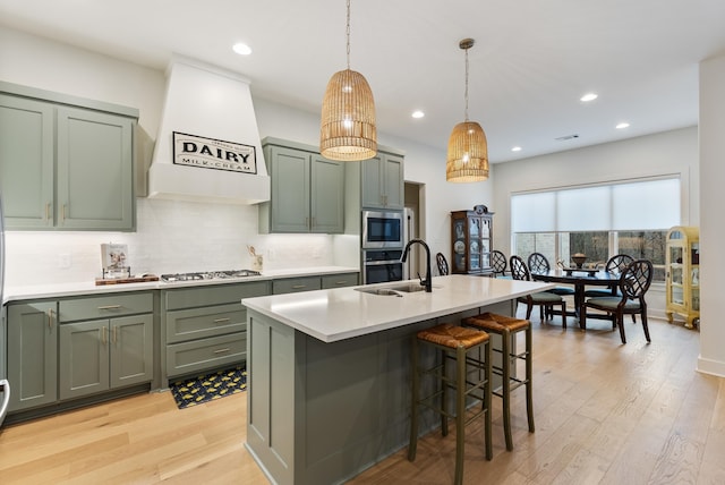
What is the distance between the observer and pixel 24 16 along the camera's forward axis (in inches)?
99.4

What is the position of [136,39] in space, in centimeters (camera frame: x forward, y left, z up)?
(281, 188, 170)

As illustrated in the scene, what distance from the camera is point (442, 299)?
210cm

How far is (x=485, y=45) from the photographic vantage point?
2945mm

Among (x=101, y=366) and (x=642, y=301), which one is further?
(x=642, y=301)

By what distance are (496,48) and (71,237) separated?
405cm

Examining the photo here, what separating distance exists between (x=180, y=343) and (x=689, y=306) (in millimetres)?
6313

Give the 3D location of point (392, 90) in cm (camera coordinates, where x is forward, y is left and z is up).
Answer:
(383, -34, 173)

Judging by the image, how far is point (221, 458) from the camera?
6.53 ft

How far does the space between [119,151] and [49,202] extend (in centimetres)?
63

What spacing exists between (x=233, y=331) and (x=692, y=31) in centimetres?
467

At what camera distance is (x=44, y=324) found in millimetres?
2377

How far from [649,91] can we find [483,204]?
3.54 metres

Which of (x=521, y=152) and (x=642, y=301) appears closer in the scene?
(x=642, y=301)

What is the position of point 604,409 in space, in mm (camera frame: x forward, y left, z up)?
(2512, -1799, -1243)

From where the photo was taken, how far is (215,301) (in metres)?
3.06

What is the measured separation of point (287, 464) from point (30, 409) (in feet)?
6.83

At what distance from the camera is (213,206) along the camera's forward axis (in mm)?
3639

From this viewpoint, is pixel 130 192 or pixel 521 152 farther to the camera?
pixel 521 152

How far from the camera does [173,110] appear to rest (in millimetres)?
3047

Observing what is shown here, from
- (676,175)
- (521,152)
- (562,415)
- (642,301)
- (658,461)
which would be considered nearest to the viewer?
(658,461)

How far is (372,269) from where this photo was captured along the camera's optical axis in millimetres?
4227

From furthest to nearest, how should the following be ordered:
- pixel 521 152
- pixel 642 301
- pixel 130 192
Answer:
pixel 521 152, pixel 642 301, pixel 130 192
